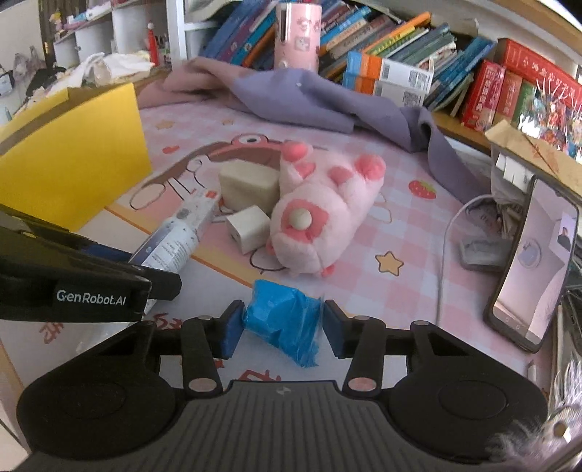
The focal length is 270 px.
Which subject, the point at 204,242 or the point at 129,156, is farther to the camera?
the point at 129,156

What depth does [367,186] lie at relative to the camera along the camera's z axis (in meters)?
0.181

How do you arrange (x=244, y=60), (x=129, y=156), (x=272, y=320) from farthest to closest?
(x=244, y=60)
(x=129, y=156)
(x=272, y=320)

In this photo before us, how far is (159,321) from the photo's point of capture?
17.3cm

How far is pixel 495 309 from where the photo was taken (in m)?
0.166

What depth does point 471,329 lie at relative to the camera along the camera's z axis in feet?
0.556

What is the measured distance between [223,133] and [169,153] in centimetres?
8.4

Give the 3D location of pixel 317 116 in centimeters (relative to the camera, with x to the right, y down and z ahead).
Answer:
(5.3, -18.6, 36.9)

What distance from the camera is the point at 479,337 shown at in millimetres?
164

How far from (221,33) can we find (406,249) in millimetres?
629

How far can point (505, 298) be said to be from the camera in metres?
0.165

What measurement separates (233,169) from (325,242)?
116mm

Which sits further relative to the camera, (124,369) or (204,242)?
(204,242)

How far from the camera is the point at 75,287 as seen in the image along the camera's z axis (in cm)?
7.4

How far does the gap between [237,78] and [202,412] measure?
45.1 cm

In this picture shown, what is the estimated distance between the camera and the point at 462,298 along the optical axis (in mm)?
189

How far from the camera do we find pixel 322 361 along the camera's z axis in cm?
16.0

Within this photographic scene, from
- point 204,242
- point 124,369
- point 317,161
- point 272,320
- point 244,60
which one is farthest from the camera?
point 244,60

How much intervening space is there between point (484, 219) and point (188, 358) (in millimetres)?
337

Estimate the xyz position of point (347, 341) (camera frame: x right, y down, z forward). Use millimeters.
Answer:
(24, 36, 93)

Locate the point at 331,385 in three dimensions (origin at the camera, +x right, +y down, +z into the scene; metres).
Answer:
(0.012, 0.034, 0.056)

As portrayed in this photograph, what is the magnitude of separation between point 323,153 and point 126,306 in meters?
0.168

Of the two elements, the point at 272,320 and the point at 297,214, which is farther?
the point at 297,214
